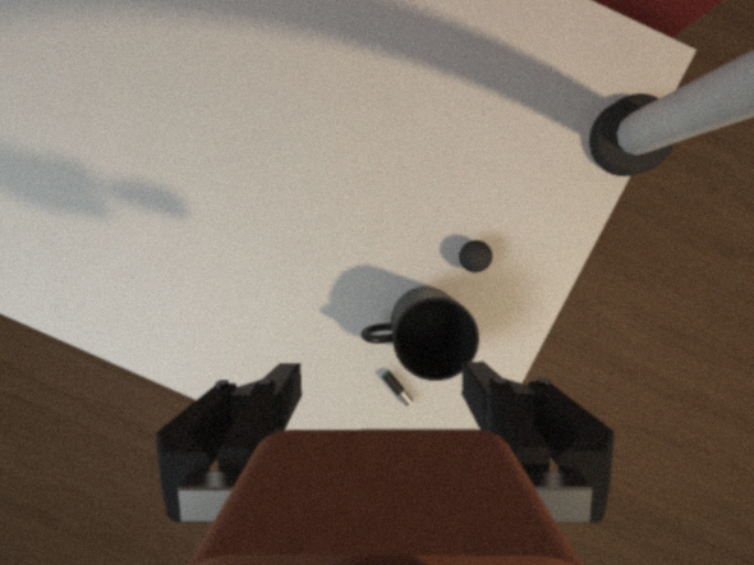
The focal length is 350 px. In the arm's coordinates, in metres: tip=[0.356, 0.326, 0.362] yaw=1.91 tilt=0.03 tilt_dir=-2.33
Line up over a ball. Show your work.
Ball: at (476, 256)
Spot straight below the gripper: (382, 290)
Error right in the picture: about 0.109 m
Error up in the picture: about 0.043 m
Picture right, in the arm's axes = (cos(yaw), sin(yaw)) = (cos(1.91), sin(1.91)) = (-0.333, 0.943)
Picture up, in the arm's axes = (-sin(yaw), cos(yaw)) = (-0.943, -0.333)
Move = error right * picture right + error up * picture up = 0.109 * (-0.333, 0.943) + 0.043 * (-0.943, -0.333) = (-0.077, 0.088) m
Goal = tip + move = (0.356, 0.326) + (-0.077, 0.088) = (0.279, 0.414) m
Length of the move = sqrt((-0.077)^2 + 0.088^2) = 0.117 m
Lined up before moving (within 0.02 m)? 0.117 >= 0.02, so no
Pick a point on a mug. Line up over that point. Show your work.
Mug: at (428, 334)
Spot straight below the gripper: (382, 290)
Error right in the picture: about 0.059 m
Error up in the picture: about -0.058 m
Picture right, in the arm's axes = (cos(yaw), sin(yaw)) = (cos(1.91), sin(1.91)) = (-0.333, 0.943)
Picture up, in the arm's axes = (-sin(yaw), cos(yaw)) = (-0.943, -0.333)
Move = error right * picture right + error up * picture up = 0.059 * (-0.333, 0.943) + (-0.058) * (-0.943, -0.333) = (0.035, 0.075) m
Goal = tip + move = (0.356, 0.326) + (0.035, 0.075) = (0.391, 0.401) m
Length of the move = sqrt(0.035^2 + 0.075^2) = 0.083 m
Lined up before moving (within 0.02 m)? 0.083 >= 0.02, so no
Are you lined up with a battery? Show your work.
Battery: at (398, 387)
Spot straight below the gripper: (382, 290)
Error right in the picture: about 0.018 m
Error up in the picture: about -0.126 m
Picture right, in the arm's axes = (cos(yaw), sin(yaw)) = (cos(1.91), sin(1.91)) = (-0.333, 0.943)
Picture up, in the arm's axes = (-sin(yaw), cos(yaw)) = (-0.943, -0.333)
Move = error right * picture right + error up * picture up = 0.018 * (-0.333, 0.943) + (-0.126) * (-0.943, -0.333) = (0.113, 0.059) m
Goal = tip + move = (0.356, 0.326) + (0.113, 0.059) = (0.469, 0.385) m
Length of the move = sqrt(0.113^2 + 0.059^2) = 0.127 m
Lined up (within 0.02 m)? 0.127 >= 0.02, so no
